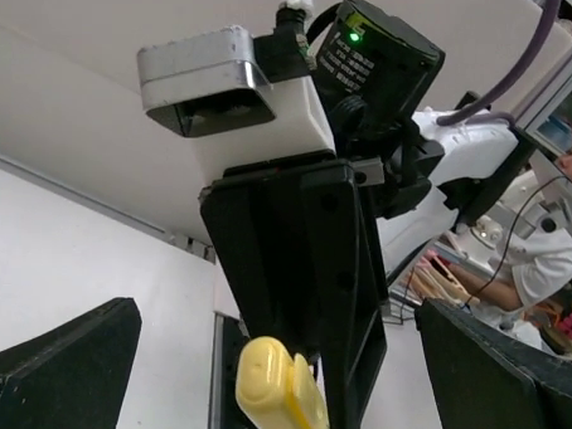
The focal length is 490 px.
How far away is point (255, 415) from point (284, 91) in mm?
119

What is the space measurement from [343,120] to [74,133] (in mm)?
588

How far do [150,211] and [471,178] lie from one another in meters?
0.513

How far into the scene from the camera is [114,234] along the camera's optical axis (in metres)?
0.686

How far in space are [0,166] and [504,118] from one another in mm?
642

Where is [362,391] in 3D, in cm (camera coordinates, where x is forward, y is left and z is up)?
(21.4, -3.4, -7.9)

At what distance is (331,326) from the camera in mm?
195

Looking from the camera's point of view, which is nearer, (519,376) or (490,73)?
(519,376)

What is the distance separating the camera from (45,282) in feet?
1.805

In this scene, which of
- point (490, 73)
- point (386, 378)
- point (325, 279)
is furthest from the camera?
point (386, 378)

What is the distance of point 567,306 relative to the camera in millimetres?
3561

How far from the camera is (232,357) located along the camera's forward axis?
610 millimetres

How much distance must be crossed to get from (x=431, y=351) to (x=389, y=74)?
0.507 feet

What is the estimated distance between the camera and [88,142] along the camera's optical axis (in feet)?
2.414

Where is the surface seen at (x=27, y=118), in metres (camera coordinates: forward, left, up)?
(0.711, 0.365, 0.134)

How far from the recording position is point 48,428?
0.308 ft

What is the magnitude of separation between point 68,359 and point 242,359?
2.02 inches

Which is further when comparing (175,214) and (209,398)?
(175,214)

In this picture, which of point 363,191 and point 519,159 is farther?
point 519,159

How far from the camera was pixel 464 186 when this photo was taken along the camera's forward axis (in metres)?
0.524

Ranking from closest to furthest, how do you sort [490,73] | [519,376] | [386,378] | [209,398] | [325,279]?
1. [519,376]
2. [325,279]
3. [209,398]
4. [490,73]
5. [386,378]

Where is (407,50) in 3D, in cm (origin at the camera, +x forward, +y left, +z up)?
(23.9, -5.8, 7.8)

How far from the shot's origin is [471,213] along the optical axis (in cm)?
53.7
